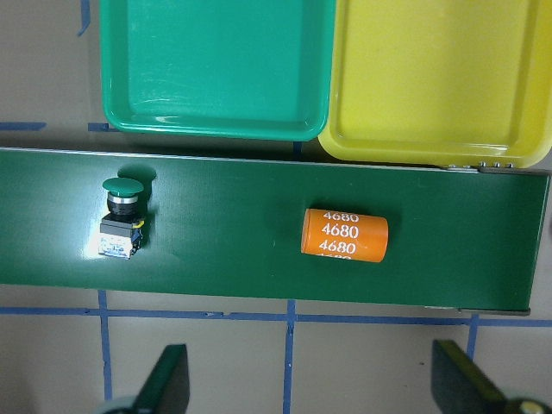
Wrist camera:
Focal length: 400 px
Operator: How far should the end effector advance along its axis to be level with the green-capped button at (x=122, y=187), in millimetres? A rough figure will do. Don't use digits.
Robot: two hundred fifty-four millimetres
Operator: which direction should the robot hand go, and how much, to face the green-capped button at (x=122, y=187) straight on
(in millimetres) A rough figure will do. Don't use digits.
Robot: left by one hundred seventy-one millimetres; up by fifty millimetres
